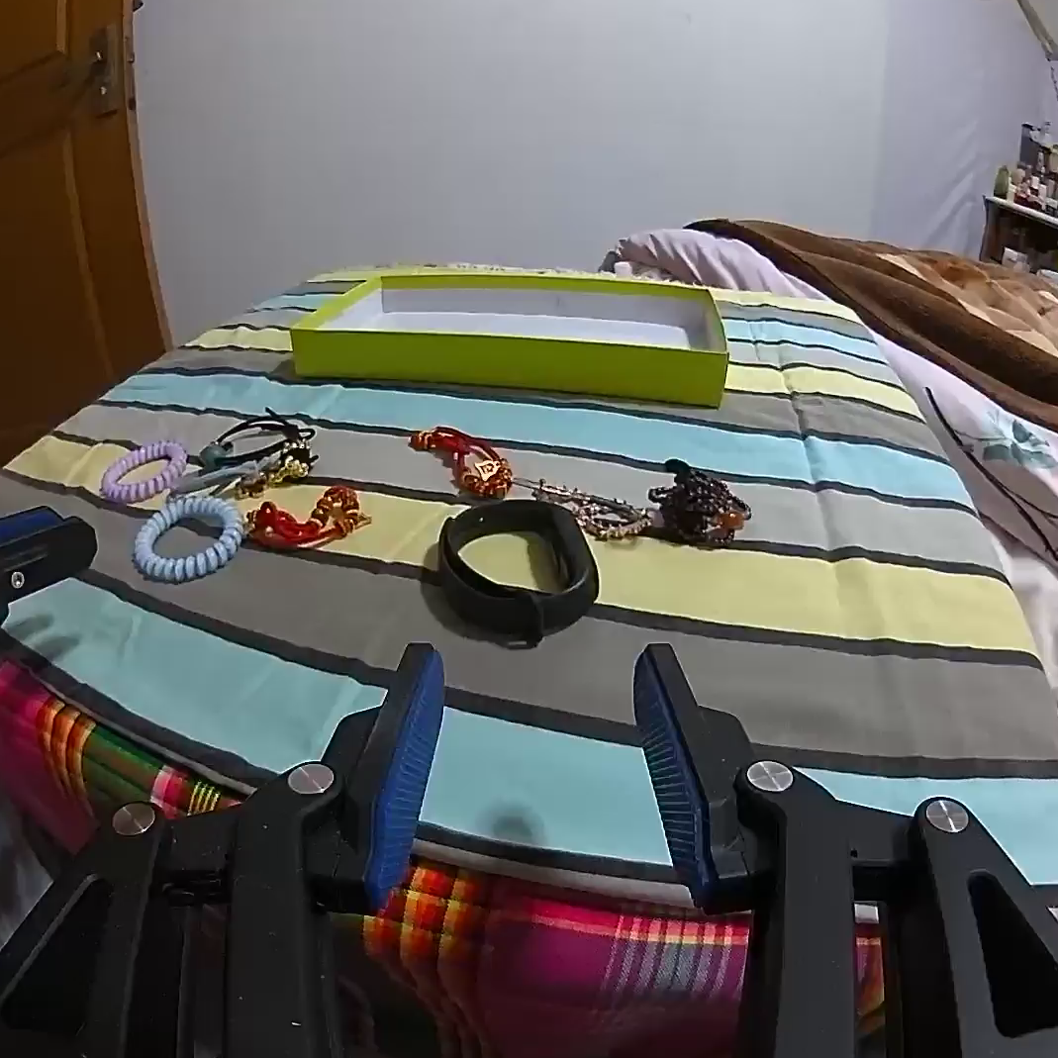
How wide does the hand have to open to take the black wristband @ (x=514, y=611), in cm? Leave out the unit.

5.4

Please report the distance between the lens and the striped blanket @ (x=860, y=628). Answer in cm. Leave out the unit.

20.0

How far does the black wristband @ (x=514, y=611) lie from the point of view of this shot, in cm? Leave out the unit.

19.9

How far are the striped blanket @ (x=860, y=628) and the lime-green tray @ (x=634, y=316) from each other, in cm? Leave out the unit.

33.5

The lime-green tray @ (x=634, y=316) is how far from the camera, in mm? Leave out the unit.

466

